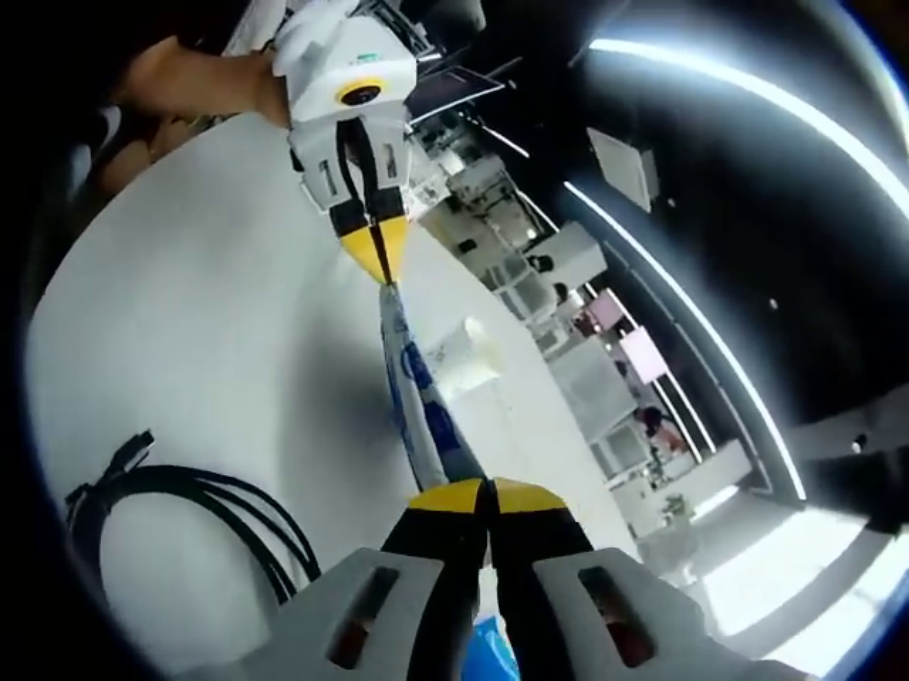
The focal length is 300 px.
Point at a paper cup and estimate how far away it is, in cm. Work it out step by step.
Location: (462, 361)
Edge pixels: (449, 333), (475, 386)
Apparent size = √((475 - 449)² + (386 - 333)²) = 59 px
Actual size ≈ 6.0 cm
Distance from the camera = focal length × actual size / apparent size = 300 × 6.0 / 59 = 30.5 cm
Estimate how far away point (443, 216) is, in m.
4.68
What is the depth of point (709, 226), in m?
2.32
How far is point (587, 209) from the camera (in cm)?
486.2
